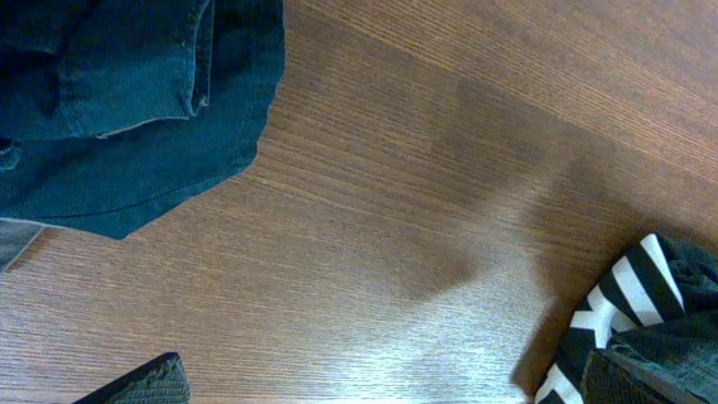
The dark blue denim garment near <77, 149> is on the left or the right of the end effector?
left
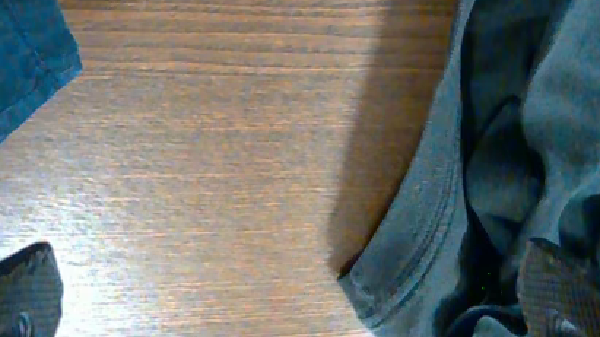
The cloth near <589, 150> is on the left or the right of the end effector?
right
